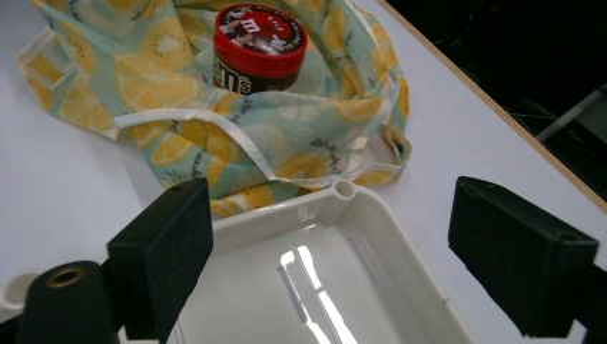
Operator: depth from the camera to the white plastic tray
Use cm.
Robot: Around 20.6 centimeters.
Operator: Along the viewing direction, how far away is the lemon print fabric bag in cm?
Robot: 18.7 centimeters or so.
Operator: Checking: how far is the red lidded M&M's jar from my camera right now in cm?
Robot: It's 19.8 centimeters away.
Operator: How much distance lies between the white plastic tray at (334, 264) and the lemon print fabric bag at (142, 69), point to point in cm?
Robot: Straight line: 17.2 centimeters.
